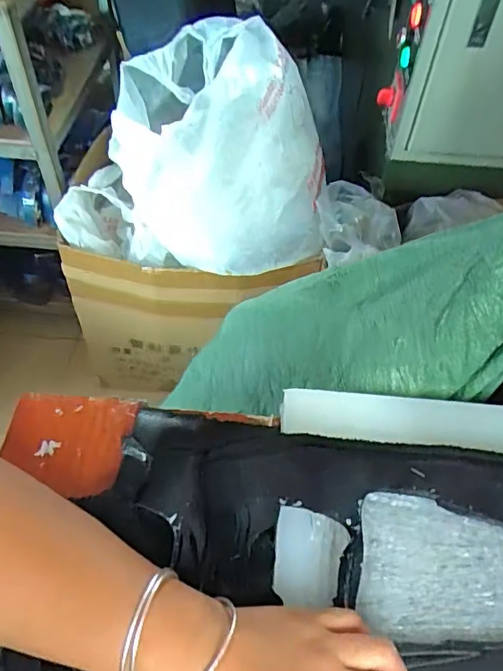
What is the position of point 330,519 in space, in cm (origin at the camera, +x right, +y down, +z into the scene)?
(5.8, 13.5, 39.1)

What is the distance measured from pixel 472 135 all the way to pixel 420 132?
0.09m

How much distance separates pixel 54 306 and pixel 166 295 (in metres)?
0.54

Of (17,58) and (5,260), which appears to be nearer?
(17,58)

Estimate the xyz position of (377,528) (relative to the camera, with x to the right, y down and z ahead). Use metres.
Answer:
(0.092, 0.141, 0.389)

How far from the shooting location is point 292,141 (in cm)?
117.3

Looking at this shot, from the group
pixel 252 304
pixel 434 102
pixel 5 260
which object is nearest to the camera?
pixel 252 304

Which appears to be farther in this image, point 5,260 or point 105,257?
point 5,260

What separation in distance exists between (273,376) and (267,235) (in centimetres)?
45.4

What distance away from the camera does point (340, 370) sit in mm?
523

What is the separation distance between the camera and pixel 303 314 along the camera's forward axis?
2.152 ft

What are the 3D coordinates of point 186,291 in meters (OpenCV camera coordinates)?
(-0.142, -0.097, 1.159)

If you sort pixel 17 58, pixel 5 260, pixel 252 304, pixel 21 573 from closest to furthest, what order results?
pixel 21 573
pixel 252 304
pixel 17 58
pixel 5 260

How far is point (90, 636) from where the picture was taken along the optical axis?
0.29 meters

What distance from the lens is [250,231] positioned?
1060mm

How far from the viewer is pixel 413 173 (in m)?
1.00

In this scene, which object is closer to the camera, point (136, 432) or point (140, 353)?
point (136, 432)

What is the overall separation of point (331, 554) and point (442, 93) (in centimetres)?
74.9

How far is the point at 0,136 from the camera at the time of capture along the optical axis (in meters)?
1.04

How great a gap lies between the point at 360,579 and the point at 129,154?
89.7 cm

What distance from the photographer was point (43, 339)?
1.74m

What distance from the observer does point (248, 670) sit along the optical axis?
0.29 m

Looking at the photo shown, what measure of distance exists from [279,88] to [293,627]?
3.253ft
